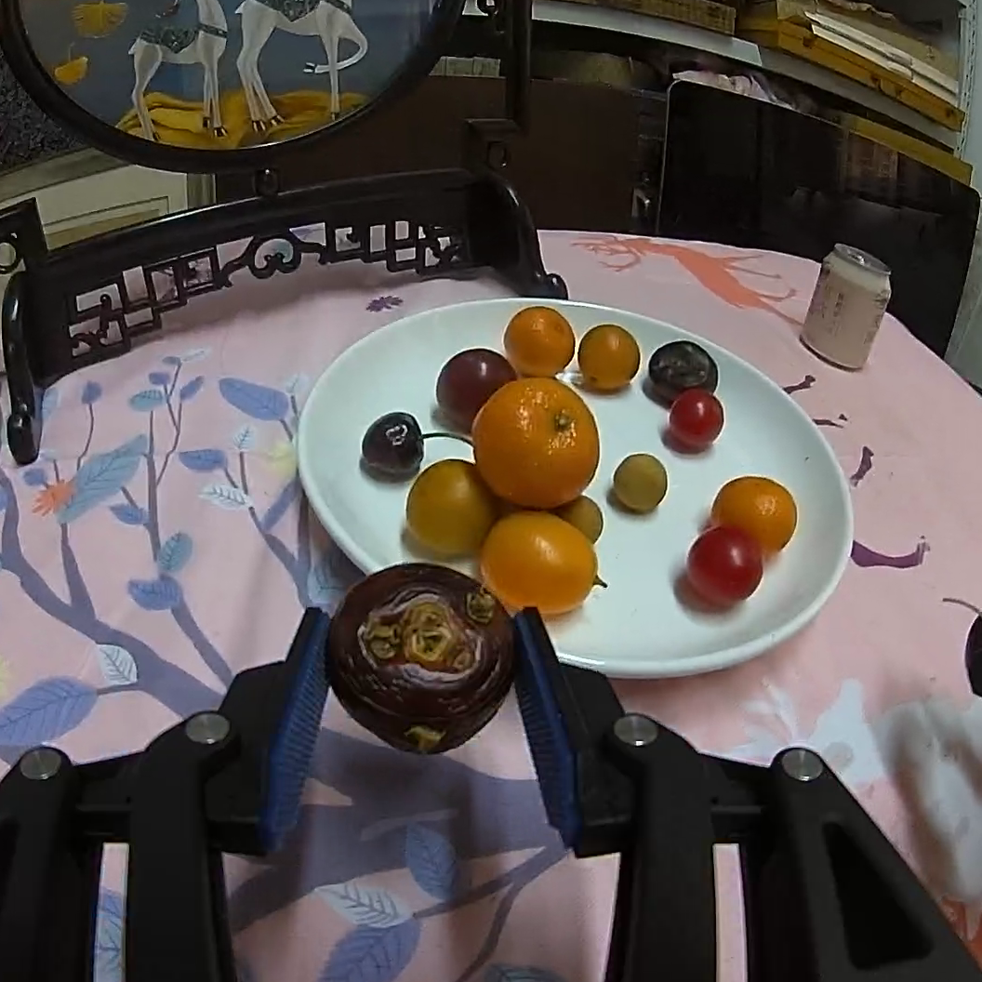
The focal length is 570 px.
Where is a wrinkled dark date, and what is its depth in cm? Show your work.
Location: (420, 639)
Opposite edges: (342, 602), (497, 706)
Apparent span = √((497 − 342)² + (706 − 602)²) = 187 px
Real span ≈ 3.7 cm
Depth = focal length × real span ÷ apparent span = 570 × 3.7 ÷ 187 = 11.3 cm
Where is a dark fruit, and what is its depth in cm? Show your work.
Location: (472, 374)
Opposite edges: (443, 409), (498, 353)
Apparent span = √((498 − 443)² + (409 − 353)²) = 78 px
Real span ≈ 3.8 cm
Depth = focal length × real span ÷ apparent span = 570 × 3.8 ÷ 78 = 27.8 cm
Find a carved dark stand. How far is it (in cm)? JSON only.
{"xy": [74, 303], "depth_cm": 31.5}
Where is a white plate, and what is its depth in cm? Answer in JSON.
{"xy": [632, 630], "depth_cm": 19.2}
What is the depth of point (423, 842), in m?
0.144
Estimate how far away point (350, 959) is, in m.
0.116
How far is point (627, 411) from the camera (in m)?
0.298
